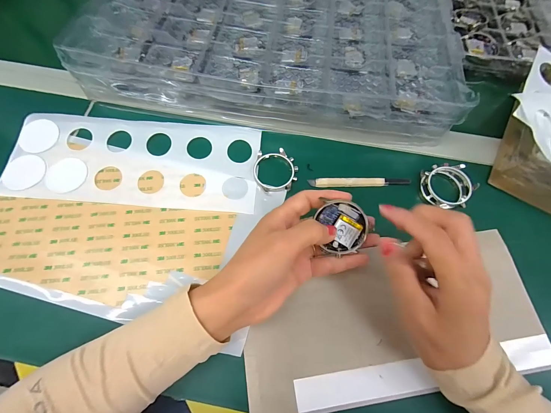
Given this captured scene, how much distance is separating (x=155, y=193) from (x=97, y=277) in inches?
3.86

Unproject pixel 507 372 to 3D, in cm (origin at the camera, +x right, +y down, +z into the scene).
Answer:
(15.6, 11.2, 18.2)

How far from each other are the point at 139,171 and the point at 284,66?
20.9 centimetres

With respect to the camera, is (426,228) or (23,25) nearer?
(426,228)

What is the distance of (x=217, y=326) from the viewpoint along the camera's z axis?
19.3 centimetres

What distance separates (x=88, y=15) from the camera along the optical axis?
1.056 ft

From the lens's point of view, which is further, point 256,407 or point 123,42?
point 123,42

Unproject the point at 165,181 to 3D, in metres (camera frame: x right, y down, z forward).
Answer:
(-0.122, -0.028, 0.299)

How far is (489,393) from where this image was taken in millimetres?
177

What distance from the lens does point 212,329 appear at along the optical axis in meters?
0.192

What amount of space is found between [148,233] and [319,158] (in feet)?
0.679

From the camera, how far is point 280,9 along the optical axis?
0.375m

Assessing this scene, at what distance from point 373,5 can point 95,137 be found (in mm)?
409

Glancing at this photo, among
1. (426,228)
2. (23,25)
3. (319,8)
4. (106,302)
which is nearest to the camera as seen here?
(426,228)

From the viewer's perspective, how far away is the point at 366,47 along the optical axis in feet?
1.137

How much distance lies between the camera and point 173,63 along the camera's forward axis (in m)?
0.313

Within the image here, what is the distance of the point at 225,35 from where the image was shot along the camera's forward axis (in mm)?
346

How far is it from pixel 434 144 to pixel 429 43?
133 mm

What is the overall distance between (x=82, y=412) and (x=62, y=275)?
0.133 meters

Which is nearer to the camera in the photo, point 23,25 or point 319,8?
point 319,8

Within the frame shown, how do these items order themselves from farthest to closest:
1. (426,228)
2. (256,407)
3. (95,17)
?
1. (95,17)
2. (256,407)
3. (426,228)

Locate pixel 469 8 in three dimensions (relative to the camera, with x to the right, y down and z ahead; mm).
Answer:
(286, -292, 398)

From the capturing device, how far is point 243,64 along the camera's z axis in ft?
1.057
